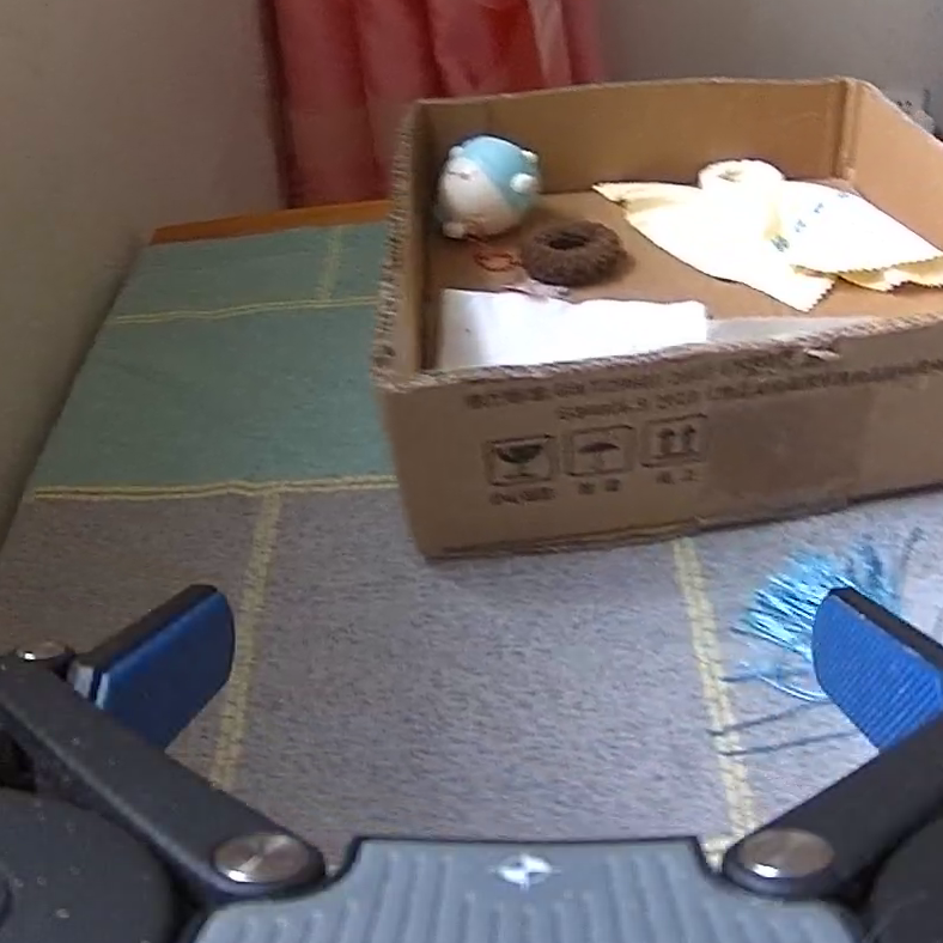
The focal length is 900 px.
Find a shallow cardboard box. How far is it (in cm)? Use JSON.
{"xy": [725, 442], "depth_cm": 28.0}
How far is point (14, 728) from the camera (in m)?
0.076
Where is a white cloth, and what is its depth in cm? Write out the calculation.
Pixel: (570, 328)
Endpoints: (440, 330), (709, 330)
Span in the image = 709 − 440 = 269 px
Actual span ≈ 10.8 cm
Depth = focal length × actual span ÷ span in the image = 900 × 10.8 ÷ 269 = 36.1 cm
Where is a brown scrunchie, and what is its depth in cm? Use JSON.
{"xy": [575, 253], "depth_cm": 40.2}
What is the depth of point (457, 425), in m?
0.263
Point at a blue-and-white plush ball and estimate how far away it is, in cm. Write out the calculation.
Pixel: (488, 183)
Endpoints: (437, 187), (540, 187)
Span in the image = 540 − 437 = 103 px
Actual span ≈ 5.0 cm
Depth = focal length × actual span ÷ span in the image = 900 × 5.0 ÷ 103 = 43.7 cm
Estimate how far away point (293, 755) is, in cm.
24.3
